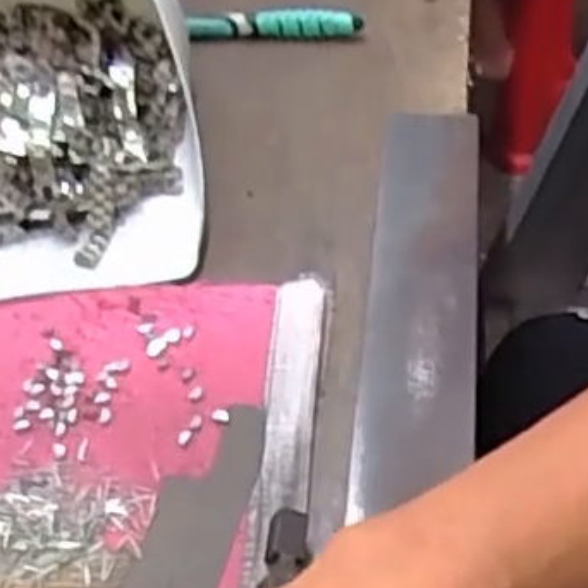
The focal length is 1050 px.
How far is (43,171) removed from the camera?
51.7 centimetres

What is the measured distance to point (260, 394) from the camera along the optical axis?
443mm

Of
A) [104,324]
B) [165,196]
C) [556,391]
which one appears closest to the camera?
[104,324]

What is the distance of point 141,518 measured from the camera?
0.414 meters

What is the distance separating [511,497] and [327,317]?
160mm

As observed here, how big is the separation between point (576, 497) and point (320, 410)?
0.489 ft

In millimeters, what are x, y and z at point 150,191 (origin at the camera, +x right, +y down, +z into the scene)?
(-71, -52, 529)

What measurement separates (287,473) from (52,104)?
0.231 m

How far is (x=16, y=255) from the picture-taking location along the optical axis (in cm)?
51.3

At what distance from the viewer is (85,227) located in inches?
20.26

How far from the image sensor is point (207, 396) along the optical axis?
1.459ft

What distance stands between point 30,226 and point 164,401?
4.98 inches

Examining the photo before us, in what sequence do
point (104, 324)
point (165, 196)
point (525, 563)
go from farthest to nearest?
1. point (165, 196)
2. point (104, 324)
3. point (525, 563)

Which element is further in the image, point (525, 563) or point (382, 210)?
point (382, 210)

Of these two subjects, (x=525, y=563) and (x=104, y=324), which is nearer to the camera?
(x=525, y=563)

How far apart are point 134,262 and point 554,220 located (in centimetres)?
59.0

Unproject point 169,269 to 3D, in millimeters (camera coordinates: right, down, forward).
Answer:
(-59, -12, 502)

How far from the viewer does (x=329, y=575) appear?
0.325m

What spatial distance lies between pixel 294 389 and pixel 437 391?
60mm

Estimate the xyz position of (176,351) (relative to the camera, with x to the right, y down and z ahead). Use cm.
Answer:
(-5.1, 2.4, 46.2)

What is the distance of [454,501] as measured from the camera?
337 mm

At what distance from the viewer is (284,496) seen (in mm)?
415
